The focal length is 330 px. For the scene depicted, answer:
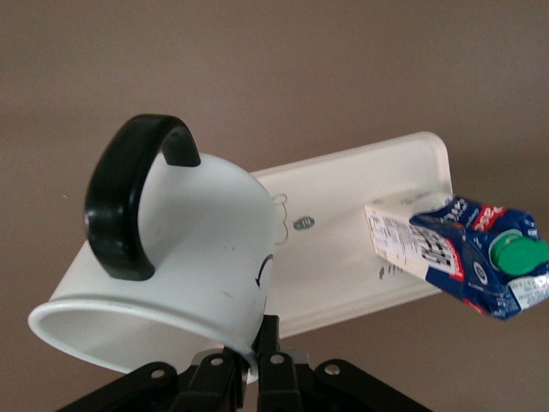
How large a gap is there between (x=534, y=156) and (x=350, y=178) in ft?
0.89

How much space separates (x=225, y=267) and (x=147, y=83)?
331mm

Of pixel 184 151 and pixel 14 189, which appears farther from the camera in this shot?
pixel 14 189

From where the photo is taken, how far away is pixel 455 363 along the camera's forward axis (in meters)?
0.49

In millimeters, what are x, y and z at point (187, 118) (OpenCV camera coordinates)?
(-106, -107, 391)

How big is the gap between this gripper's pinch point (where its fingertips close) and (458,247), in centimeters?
20.5

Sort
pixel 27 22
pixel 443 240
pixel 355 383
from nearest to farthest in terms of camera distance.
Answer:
pixel 355 383 < pixel 443 240 < pixel 27 22

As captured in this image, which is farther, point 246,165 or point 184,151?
point 246,165

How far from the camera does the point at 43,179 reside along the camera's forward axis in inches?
14.94

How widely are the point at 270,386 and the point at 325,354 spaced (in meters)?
0.40

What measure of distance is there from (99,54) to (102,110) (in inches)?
2.38

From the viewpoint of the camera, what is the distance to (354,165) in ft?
1.39

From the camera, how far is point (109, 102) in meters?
0.38

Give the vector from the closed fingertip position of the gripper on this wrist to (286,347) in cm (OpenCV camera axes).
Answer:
(2.2, 12.5, 28.6)

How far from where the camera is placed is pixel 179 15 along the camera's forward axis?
37.3 cm

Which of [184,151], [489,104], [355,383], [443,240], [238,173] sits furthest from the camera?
[489,104]

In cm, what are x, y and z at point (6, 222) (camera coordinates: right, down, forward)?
(-31.3, 1.5, 38.1)

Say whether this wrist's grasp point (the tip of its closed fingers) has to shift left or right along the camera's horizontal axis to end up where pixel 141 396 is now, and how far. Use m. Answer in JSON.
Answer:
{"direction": "left", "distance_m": 0.031}

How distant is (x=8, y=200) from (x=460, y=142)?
0.56 metres

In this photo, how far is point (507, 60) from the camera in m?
0.43

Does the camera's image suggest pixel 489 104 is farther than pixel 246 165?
Yes

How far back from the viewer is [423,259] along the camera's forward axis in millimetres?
345

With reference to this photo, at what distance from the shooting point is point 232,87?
1.288 ft

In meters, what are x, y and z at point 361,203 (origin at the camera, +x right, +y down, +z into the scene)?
(0.110, -0.008, 0.434)

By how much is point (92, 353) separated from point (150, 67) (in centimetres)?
32.6

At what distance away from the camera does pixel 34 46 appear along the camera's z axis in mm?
358

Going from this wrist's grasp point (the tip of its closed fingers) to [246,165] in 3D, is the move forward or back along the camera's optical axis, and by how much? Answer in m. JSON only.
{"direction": "forward", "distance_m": 0.244}
